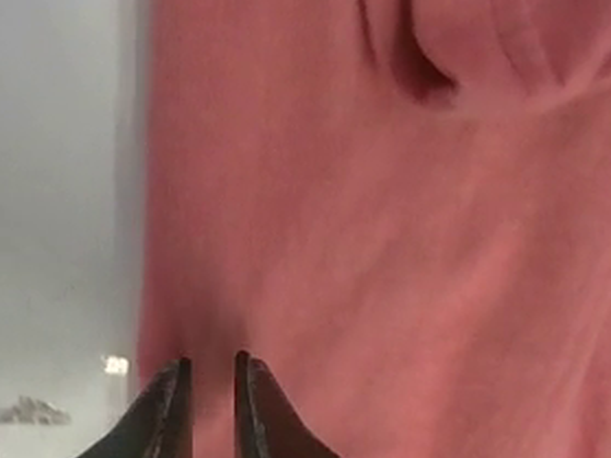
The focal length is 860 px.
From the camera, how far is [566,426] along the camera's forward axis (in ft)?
0.66

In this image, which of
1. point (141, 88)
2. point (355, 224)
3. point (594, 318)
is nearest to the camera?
point (141, 88)

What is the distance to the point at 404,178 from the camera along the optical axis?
0.528ft

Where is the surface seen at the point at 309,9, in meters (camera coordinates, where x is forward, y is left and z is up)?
(0.141, 0.000, 0.035)

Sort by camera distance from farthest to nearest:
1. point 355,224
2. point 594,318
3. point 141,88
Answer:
1. point 594,318
2. point 355,224
3. point 141,88

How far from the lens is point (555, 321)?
187 mm

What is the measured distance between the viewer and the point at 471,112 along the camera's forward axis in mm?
158

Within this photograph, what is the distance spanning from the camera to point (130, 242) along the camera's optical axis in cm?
14.0

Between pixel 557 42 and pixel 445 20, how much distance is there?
0.070 feet

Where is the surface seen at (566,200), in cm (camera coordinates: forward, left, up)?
(17.7, -5.1, 0.5)

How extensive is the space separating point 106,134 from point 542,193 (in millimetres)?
89

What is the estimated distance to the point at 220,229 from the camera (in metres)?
0.15

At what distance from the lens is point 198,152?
0.14 m

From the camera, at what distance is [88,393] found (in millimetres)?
150

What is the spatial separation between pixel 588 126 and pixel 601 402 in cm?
7.0

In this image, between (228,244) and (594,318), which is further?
(594,318)

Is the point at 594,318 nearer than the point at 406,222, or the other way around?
the point at 406,222

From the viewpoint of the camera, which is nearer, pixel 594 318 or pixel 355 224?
pixel 355 224

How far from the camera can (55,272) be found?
137 millimetres

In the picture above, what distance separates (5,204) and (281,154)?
0.05m

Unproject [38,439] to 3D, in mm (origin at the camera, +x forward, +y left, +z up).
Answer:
(150, 49, -38)

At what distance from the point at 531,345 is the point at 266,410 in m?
0.09
